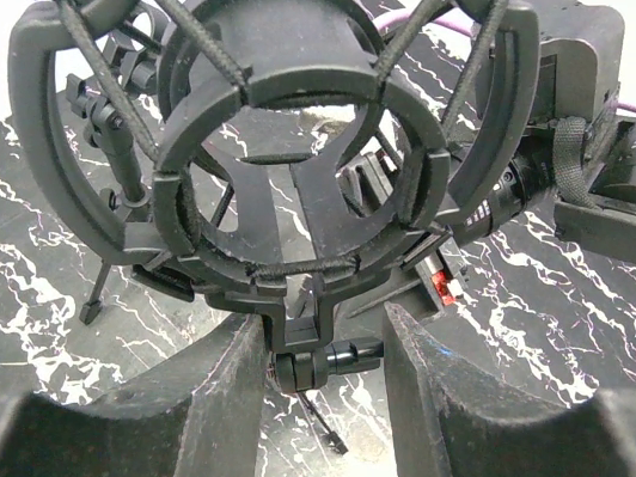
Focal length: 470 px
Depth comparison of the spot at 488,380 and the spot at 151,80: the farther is the spot at 151,80.
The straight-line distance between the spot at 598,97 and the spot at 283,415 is 345mm.
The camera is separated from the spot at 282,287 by 118mm.
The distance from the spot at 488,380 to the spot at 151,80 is 255mm.
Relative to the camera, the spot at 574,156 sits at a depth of 240mm.
